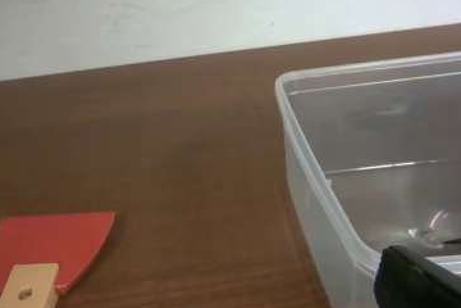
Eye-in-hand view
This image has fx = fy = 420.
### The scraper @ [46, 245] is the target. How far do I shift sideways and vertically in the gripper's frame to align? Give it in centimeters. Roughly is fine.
Left: 10 centimeters, down: 15 centimeters

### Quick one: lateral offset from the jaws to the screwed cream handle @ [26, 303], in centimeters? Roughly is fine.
Left: 10 centimeters

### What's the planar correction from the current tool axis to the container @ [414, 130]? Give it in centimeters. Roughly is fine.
Right: 19 centimeters, down: 9 centimeters

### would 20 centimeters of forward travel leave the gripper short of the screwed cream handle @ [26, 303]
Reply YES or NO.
NO

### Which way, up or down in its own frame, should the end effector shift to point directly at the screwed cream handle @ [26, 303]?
Down

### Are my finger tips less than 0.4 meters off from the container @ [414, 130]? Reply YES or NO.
YES

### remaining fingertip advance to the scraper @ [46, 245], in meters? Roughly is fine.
Approx. 0.17 meters

